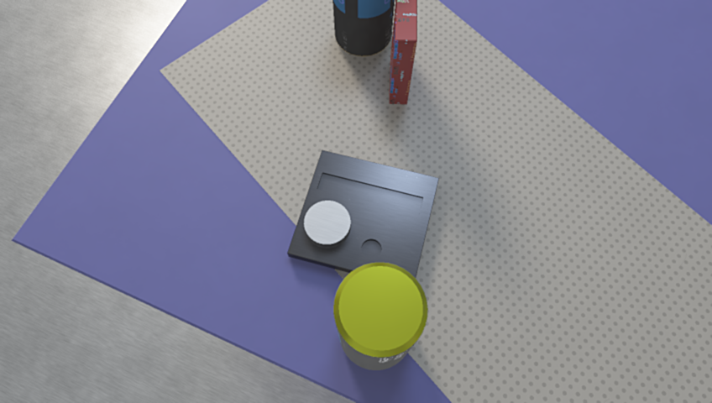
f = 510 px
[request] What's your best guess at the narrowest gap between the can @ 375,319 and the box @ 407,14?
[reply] 21cm
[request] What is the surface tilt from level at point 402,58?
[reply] 90°
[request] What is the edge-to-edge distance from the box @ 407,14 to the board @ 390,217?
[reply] 8cm
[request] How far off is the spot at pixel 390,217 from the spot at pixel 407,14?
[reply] 19cm
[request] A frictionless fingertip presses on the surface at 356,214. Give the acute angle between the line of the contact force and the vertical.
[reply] 0°
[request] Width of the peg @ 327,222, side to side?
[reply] 4cm
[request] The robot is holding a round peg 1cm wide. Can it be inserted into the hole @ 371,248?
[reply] yes
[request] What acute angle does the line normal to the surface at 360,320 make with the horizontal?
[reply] 90°
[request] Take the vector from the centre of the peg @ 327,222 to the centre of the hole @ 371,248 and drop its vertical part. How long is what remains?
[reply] 5cm
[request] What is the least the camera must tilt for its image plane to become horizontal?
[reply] 22°
